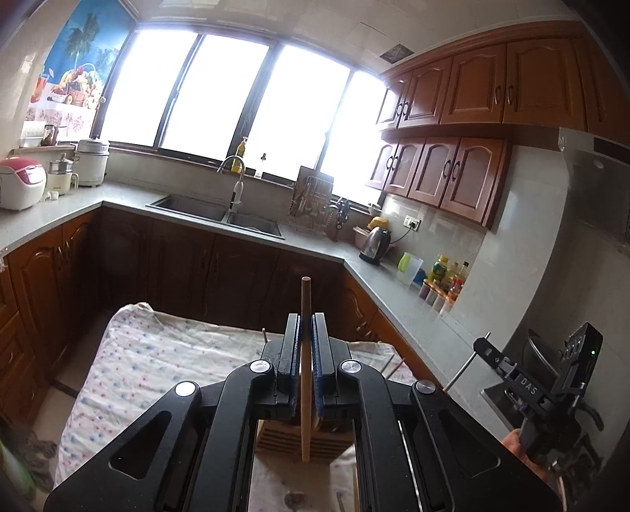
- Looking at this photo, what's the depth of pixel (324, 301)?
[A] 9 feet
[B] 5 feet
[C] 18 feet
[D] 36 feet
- B
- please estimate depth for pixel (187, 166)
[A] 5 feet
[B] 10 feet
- A
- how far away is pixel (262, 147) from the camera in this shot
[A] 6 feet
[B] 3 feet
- A
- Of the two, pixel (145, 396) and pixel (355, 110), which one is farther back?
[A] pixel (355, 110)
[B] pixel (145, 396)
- A
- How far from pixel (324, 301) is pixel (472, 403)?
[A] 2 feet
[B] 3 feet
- B
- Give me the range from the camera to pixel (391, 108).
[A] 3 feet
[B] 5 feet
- B
